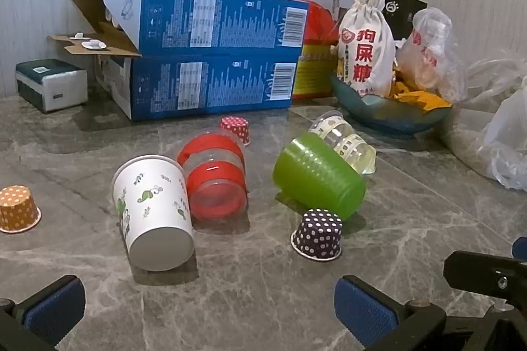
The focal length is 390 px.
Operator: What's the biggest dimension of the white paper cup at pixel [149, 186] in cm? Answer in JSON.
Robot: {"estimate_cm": 9.8}
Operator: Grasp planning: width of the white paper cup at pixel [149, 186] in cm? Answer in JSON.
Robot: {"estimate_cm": 5.4}
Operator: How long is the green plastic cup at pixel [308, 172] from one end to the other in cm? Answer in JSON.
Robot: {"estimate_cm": 9.5}
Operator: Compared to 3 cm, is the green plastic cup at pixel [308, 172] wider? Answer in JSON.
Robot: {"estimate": true}
